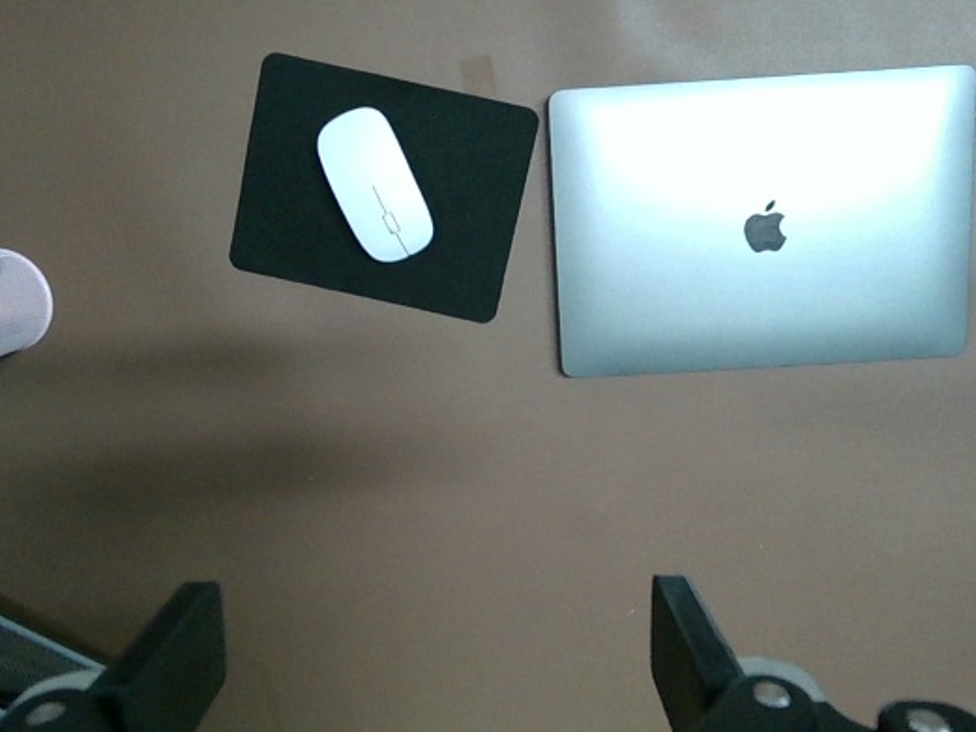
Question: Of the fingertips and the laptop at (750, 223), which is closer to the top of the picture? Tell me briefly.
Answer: The laptop at (750, 223) is closer to the top edge than the fingertips.

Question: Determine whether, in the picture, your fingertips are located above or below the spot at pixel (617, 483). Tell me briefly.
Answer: The fingertips appear below the spot at pixel (617, 483) in the picture.

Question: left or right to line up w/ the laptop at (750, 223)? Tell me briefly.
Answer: Right, that's it.

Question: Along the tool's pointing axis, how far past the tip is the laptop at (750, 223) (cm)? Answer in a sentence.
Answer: The laptop at (750, 223) is 37.2 cm ahead.

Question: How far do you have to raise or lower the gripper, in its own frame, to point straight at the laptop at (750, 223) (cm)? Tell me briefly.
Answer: Roughly 10.0 cm up.

